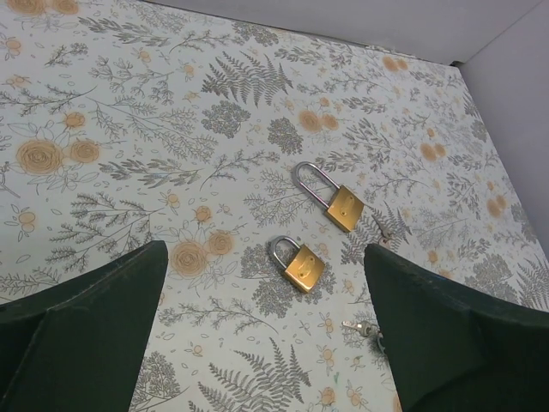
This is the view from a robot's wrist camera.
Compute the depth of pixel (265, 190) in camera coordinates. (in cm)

roughly 44 cm

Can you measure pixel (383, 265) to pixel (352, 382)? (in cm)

roughly 34 cm

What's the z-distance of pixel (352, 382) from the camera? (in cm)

roughly 40 cm

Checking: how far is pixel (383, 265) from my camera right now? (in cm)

roughly 12 cm

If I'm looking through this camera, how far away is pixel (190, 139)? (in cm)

roughly 42 cm

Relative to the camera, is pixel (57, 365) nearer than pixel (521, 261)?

yep

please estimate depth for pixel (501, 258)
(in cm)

roughly 61 cm

